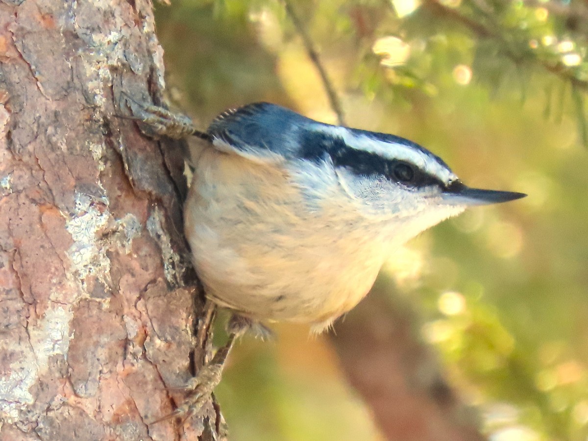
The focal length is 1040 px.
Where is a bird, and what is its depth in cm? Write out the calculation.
Position in the image: (301, 214)
Opposite edges: (189, 240), (521, 193)
Size in pixels = sqrt((521 - 189)**2 + (240 - 193)**2) = 335 px
Actual size ~ 6.1 cm
Distance from the camera = focal length * actual size / size in pixels = 1040 * 6.1 / 335 = 18.9 cm
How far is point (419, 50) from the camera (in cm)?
22.7
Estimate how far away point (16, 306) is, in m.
0.165
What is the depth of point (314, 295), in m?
0.188
